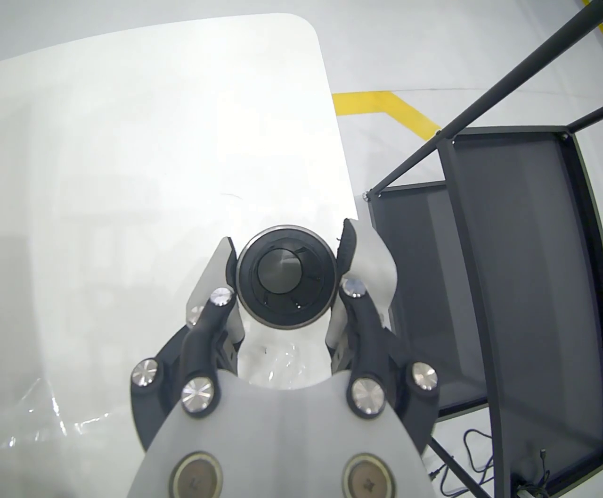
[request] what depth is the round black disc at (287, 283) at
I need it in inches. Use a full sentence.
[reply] The camera is separated from the round black disc at (287, 283) by 4.0 inches.
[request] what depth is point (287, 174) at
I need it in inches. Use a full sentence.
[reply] The camera is separated from point (287, 174) by 7.3 inches.
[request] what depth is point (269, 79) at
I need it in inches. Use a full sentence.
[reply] The camera is separated from point (269, 79) by 7.6 inches.
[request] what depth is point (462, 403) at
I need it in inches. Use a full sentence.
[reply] The camera is separated from point (462, 403) by 28.1 inches.
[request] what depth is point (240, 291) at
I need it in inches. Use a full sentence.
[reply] The camera is separated from point (240, 291) by 4.0 inches.
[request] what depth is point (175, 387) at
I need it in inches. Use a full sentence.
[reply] The camera is separated from point (175, 387) by 2.6 inches.
